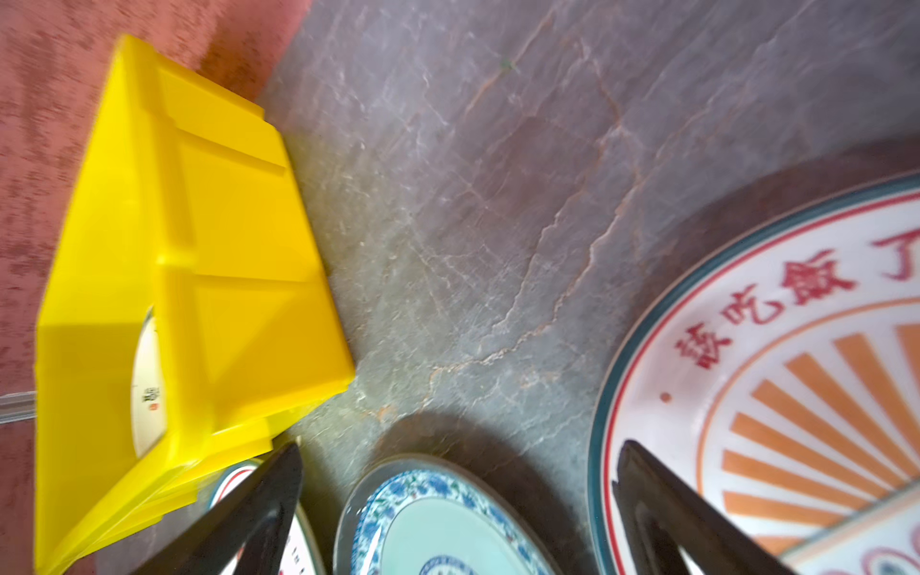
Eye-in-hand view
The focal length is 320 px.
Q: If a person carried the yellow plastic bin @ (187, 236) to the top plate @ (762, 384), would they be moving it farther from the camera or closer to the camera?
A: closer
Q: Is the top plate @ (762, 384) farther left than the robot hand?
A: No.
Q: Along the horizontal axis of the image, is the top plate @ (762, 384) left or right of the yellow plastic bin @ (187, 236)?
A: right
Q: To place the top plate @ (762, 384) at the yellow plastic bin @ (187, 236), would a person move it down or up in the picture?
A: up
